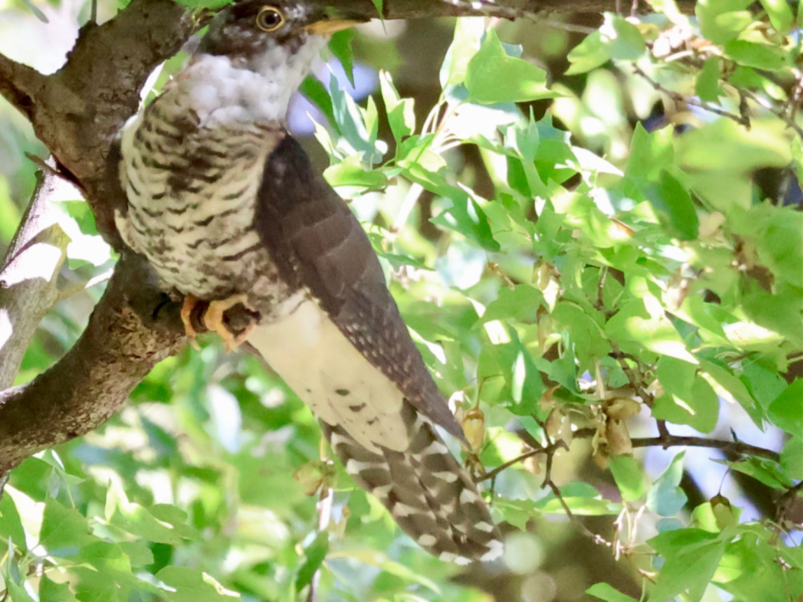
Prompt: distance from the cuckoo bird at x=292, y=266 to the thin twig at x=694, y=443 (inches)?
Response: Best guess: 7 in.

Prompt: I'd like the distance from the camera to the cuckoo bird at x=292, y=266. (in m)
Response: Approximately 0.57 m.

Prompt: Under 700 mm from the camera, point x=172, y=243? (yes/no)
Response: yes

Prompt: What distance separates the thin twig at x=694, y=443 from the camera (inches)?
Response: Estimated at 20 in.

